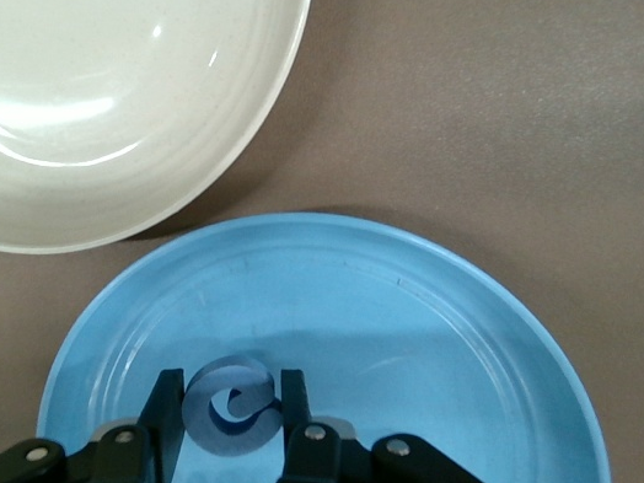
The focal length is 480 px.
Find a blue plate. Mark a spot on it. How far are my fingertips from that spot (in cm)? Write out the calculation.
Where the fingertips would meet: pixel (230, 395), depth ~ 16.4 cm
Blue plate: pixel (408, 342), depth ~ 17.5 cm
Ahead = object depth - fingertip depth = 17.5 - 16.4 = 1.1 cm
Right of the fingertips ~ 6.5 cm
Down from the fingertips ~ -1.5 cm
Total distance = sqrt(ahead**2 + right**2 + down**2) = sqrt(1.1**2 + 6.5**2 + (-1.5)**2) = 6.8 cm
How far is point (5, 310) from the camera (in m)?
0.206
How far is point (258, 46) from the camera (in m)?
0.159
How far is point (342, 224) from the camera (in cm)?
15.4
